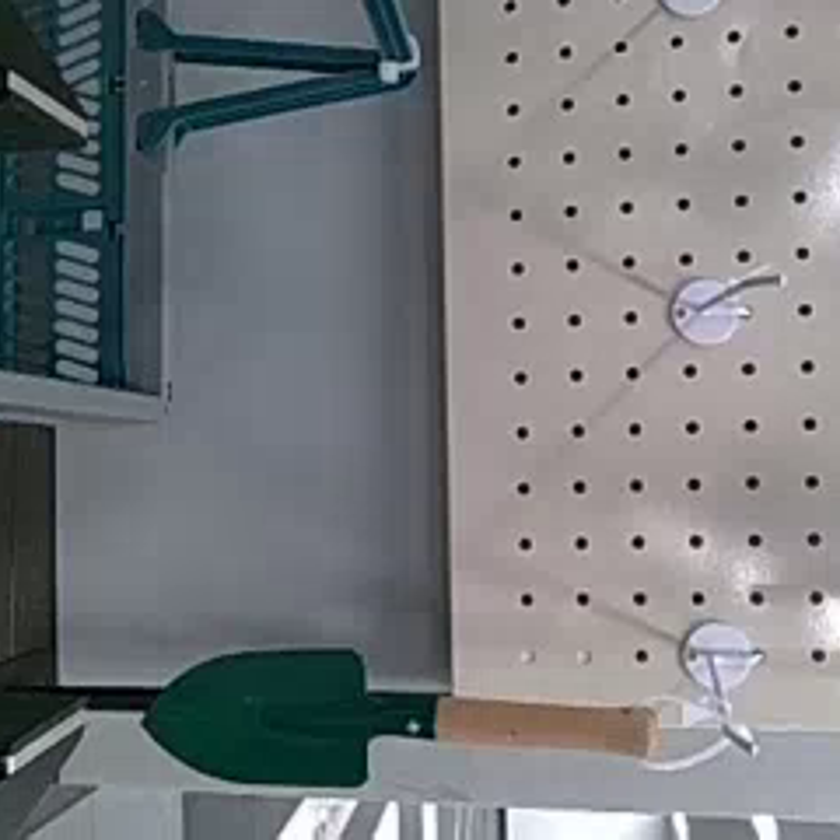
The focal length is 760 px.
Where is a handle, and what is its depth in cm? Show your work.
Pixel: (474, 722)
Edges: (438, 722), (654, 734)
Size in pixels = √((654 - 438)² + (734 - 722)²) = 216 px
True size ≈ 8.6 cm
Distance from the camera = focal length × true size / size in pixels = 760 × 8.6 / 216 = 30.3 cm
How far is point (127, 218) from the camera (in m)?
0.322
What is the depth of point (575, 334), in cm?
39.4
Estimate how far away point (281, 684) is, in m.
0.315
